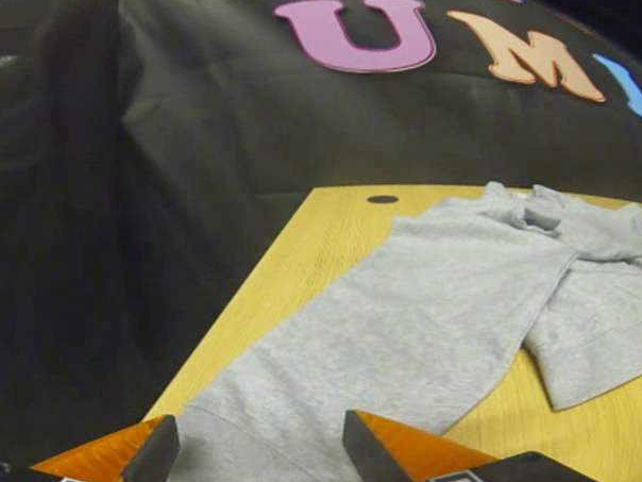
depth of the spot at (416, 95): 62 centimetres
the spot at (457, 410) z-depth: 15 centimetres
far object the spot at (333, 260) vs the spot at (402, 401): The spot at (333, 260)
farther from camera (the spot at (127, 90) vs the spot at (27, 110)): The spot at (127, 90)
